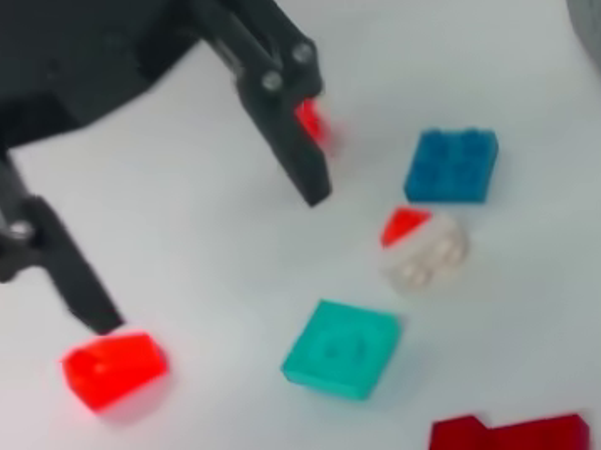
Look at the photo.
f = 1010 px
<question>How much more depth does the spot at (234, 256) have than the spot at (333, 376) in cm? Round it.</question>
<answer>approximately 7 centimetres</answer>
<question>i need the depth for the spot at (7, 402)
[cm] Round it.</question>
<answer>approximately 41 centimetres</answer>
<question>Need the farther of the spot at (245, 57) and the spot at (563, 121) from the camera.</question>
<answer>the spot at (563, 121)</answer>
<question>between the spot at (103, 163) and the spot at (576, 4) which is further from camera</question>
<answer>the spot at (103, 163)</answer>
